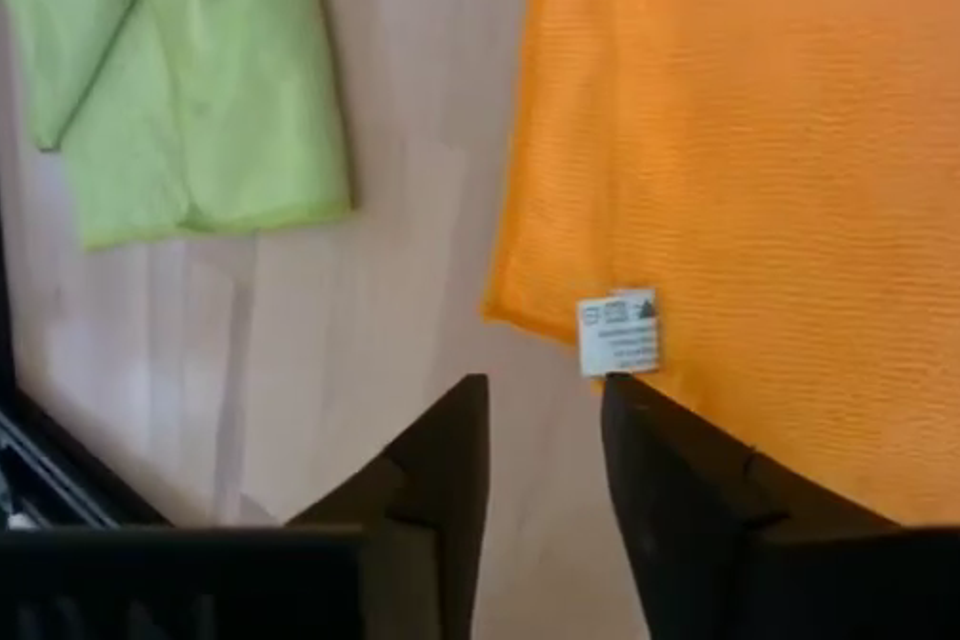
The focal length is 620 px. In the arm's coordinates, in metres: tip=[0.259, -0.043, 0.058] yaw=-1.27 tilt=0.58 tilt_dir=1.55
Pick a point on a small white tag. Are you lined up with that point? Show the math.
Small white tag: pixel (618, 319)
Spot straight below the gripper: (652, 339)
Offset right in the image ≈ -0.010 m
Offset up in the image ≈ 0.005 m
Image right, in the arm's axes = (cos(yaw), sin(yaw)) = (cos(-1.27), sin(-1.27)) = (0.296, -0.955)
Image up, in the arm's axes = (-sin(yaw), cos(yaw)) = (0.955, 0.296)
Move = offset right × image right + offset up × image up = -0.010 × (0.296, -0.955) + 0.005 × (0.955, 0.296) = (0.002, 0.011) m
Target = tip + move = (0.259, -0.043) + (0.002, 0.011) = (0.261, -0.032) m
Distance to move = √(0.002² + 0.011²) = 0.011 m
Lined up (within 0.02 m)? 0.011 < 0.02, so yes
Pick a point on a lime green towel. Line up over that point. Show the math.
Lime green towel: pixel (202, 143)
Spot straight below the gripper: (652, 339)
Offset right in the image ≈ -0.178 m
Offset up in the image ≈ 0.060 m
Image right, in the arm's axes = (cos(yaw), sin(yaw)) = (cos(-1.27), sin(-1.27)) = (0.296, -0.955)
Image up, in the arm's axes = (-sin(yaw), cos(yaw)) = (0.955, 0.296)
Move = offset right × image right + offset up × image up = -0.178 × (0.296, -0.955) + 0.060 × (0.955, 0.296) = (0.005, 0.188) m
Target = tip + move = (0.259, -0.043) + (0.005, 0.188) = (0.264, 0.145) m
Distance to move = √(0.005² + 0.188²) = 0.188 m
Lined up already (within 0.02 m)? 0.188 ≥ 0.02, so no
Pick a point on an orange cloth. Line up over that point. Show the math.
Orange cloth: pixel (804, 134)
Spot straight below the gripper: (652, 339)
Offset right in the image ≈ 0.033 m
Offset up in the image ≈ 0.052 m
Image right, in the arm's axes = (cos(yaw), sin(yaw)) = (cos(-1.27), sin(-1.27)) = (0.296, -0.955)
Image up, in the arm's axes = (-sin(yaw), cos(yaw)) = (0.955, 0.296)
Move = offset right × image right + offset up × image up = 0.033 × (0.296, -0.955) + 0.052 × (0.955, 0.296) = (0.059, -0.016) m
Target = tip + move = (0.259, -0.043) + (0.059, -0.016) = (0.318, -0.059) m
Distance to move = √(0.059² + (-0.016)²) = 0.061 m
Lined up already (within 0.02 m)? 0.061 ≥ 0.02, so no
